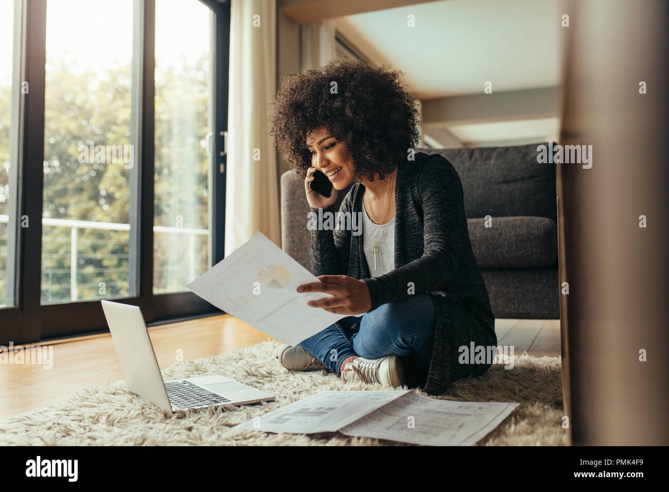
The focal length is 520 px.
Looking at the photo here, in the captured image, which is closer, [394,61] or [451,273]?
[451,273]

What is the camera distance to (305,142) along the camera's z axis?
55.7 inches

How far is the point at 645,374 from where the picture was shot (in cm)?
38

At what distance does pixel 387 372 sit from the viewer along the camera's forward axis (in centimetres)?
110

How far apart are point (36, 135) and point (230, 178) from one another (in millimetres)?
1267

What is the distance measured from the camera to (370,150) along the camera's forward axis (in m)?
1.22

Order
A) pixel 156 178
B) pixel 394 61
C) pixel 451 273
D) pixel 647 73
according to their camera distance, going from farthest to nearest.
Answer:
1. pixel 394 61
2. pixel 156 178
3. pixel 451 273
4. pixel 647 73

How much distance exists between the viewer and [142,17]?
2.80 meters

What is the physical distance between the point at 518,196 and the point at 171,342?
1.60 metres

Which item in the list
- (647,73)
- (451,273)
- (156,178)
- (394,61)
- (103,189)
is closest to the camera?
(647,73)

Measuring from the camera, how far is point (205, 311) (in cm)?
326

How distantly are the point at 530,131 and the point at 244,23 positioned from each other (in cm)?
599

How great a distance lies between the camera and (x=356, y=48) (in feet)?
17.0

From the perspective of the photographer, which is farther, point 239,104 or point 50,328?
point 239,104

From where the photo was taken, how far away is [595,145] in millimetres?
561

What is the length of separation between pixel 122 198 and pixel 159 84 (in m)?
1.29

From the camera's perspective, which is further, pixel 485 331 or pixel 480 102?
pixel 480 102

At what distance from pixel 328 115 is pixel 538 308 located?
1.21 metres

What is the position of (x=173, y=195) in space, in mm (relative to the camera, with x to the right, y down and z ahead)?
(-996, -310, 3197)

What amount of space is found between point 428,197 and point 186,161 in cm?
248

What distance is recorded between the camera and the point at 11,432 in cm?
87

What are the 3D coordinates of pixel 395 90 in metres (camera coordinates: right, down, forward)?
(0.16, -0.40, 1.33)

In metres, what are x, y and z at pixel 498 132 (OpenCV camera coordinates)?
(2.67, -1.84, 8.40)
